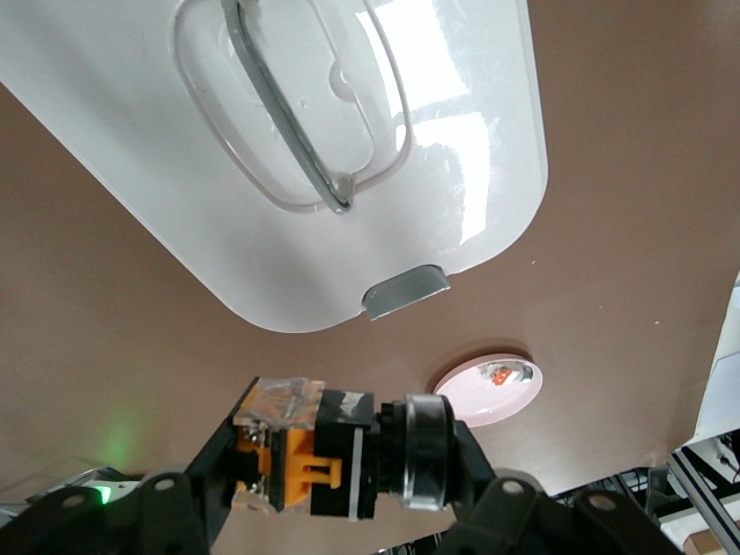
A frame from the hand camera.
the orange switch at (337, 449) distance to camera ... 12.3cm
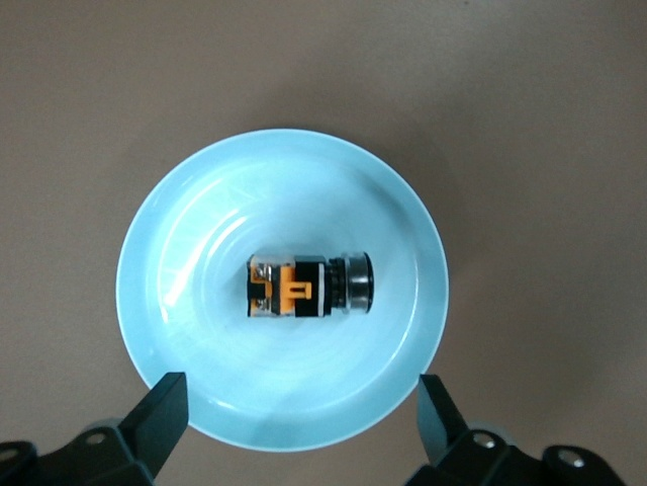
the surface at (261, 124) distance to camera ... 22.4cm
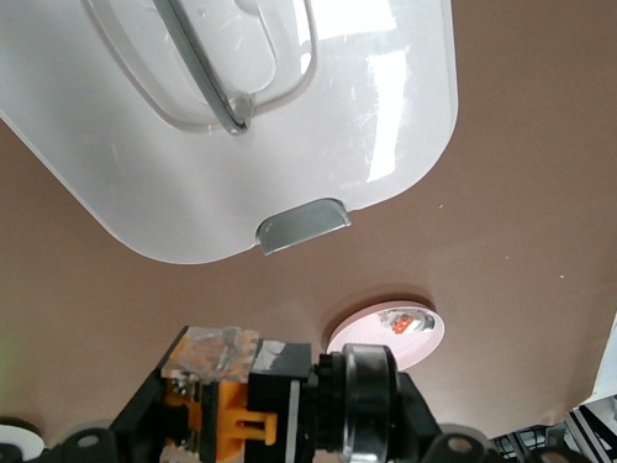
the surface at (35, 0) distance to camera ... 20.7cm
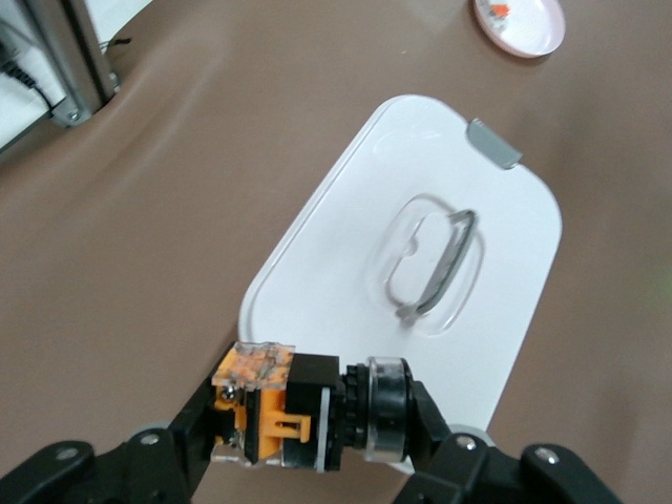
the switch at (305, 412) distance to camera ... 12.2cm
